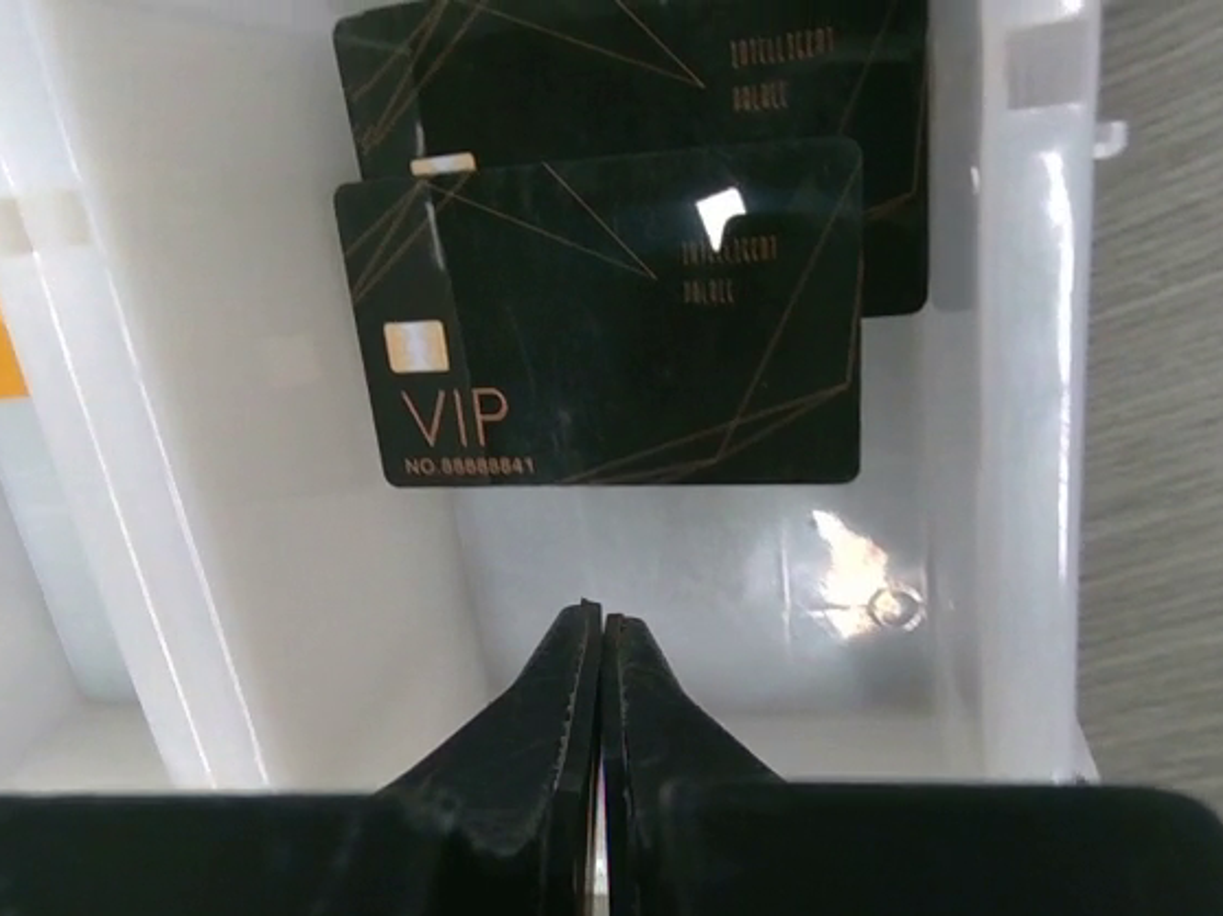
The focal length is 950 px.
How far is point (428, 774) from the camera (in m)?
0.09
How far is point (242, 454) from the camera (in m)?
0.14
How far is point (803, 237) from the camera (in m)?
0.14
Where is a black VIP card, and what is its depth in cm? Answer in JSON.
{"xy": [608, 301], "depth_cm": 14.5}
